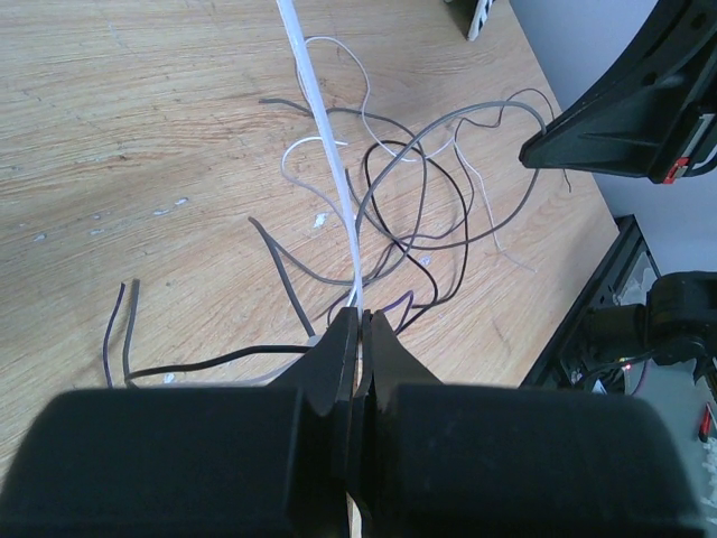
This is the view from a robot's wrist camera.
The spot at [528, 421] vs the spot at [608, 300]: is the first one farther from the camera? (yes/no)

No.

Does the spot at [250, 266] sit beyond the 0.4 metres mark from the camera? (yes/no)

No.

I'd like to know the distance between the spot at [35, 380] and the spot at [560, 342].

0.501 metres.

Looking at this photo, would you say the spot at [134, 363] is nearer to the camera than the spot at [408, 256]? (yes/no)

Yes.

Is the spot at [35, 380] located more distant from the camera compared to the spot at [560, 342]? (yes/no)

No.

